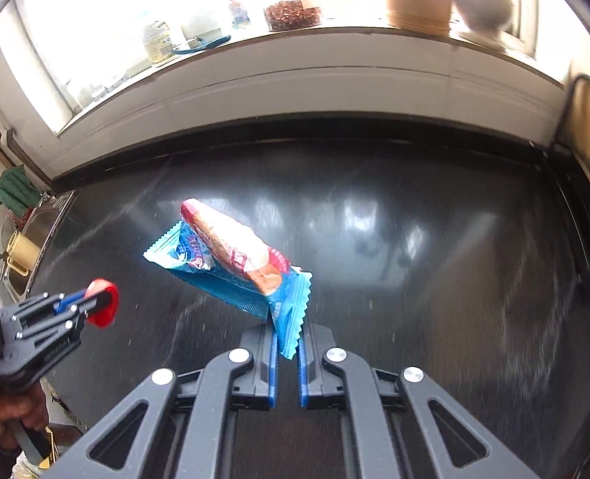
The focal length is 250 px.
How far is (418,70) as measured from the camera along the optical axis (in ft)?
0.788

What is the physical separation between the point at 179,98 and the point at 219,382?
0.429 meters

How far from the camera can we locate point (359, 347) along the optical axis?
0.197m

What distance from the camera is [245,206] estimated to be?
12.06 inches

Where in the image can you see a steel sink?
(43, 223)

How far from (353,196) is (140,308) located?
29.7 centimetres

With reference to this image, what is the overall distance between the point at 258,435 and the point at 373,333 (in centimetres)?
14.0

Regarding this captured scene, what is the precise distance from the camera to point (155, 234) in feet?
1.029

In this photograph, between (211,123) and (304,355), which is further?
(211,123)

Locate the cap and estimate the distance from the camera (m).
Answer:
(103, 319), 0.170 m

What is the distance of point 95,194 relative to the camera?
0.435 meters

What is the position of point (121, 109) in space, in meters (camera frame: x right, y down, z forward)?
(-0.336, -0.261, 0.346)

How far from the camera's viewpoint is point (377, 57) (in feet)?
0.791

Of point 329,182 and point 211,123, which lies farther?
point 211,123

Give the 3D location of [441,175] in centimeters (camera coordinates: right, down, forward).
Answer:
(19.7, -8.8, 28.2)

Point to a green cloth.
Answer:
(14,189)

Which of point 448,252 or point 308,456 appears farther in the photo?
point 448,252

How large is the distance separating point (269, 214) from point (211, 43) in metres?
0.268

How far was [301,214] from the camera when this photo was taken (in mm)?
284

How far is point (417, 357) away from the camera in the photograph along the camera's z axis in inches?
7.10
